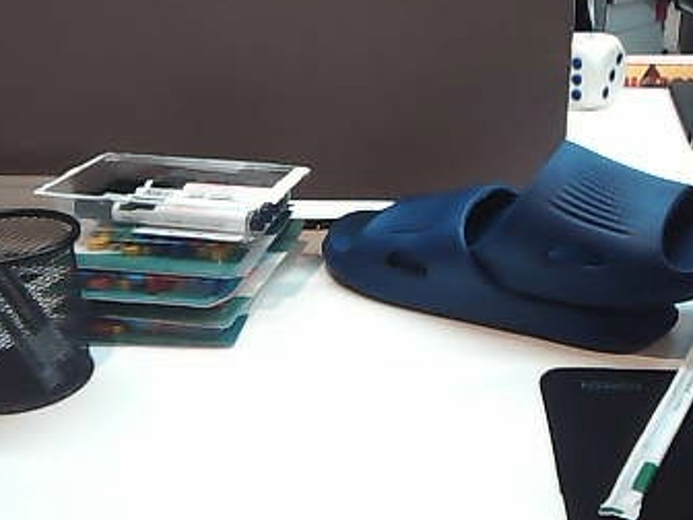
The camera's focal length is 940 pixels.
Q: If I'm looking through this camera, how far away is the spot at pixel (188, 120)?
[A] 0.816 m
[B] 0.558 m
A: A
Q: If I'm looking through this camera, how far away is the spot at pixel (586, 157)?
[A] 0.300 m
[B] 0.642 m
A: B
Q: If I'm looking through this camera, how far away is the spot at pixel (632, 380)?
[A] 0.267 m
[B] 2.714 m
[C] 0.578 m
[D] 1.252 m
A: C
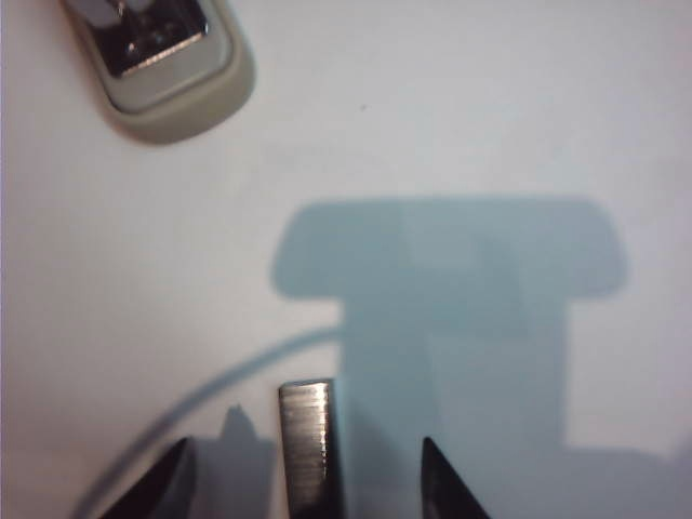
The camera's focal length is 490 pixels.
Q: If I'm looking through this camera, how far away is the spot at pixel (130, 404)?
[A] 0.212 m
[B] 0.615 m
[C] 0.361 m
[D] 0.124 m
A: D
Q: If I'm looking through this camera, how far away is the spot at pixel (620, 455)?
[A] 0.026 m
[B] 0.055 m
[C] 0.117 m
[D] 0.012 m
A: C
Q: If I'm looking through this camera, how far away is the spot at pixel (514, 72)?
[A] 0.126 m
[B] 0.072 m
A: A
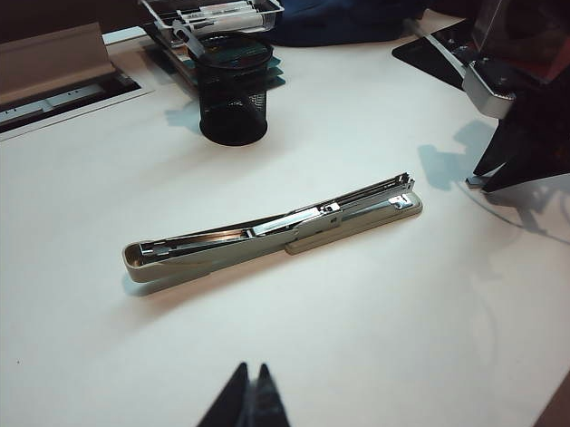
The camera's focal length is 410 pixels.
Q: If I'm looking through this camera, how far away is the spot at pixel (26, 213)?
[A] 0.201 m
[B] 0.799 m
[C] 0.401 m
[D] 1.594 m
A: C
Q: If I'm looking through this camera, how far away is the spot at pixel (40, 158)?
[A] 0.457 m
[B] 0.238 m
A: A
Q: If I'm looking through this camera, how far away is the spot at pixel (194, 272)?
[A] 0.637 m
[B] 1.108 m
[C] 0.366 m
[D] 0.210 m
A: C
